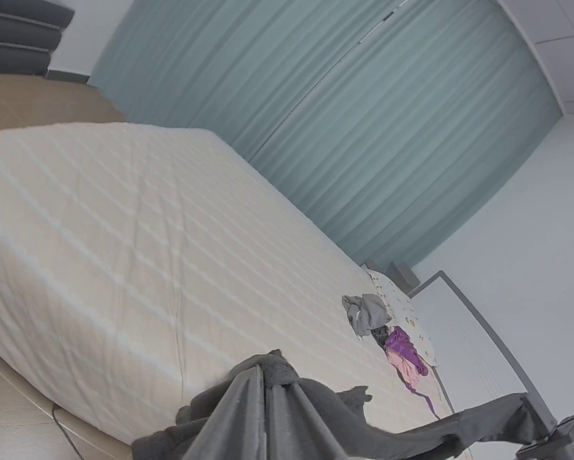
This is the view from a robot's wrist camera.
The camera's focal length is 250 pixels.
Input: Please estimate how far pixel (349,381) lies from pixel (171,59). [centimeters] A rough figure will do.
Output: around 226 cm
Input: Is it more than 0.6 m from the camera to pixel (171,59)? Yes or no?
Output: yes
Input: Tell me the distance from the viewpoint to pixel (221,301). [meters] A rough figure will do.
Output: around 0.48 m
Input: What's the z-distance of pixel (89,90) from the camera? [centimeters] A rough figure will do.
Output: around 157 cm
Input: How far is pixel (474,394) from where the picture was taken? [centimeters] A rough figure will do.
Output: around 98 cm
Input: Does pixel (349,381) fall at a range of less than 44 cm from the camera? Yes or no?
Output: no
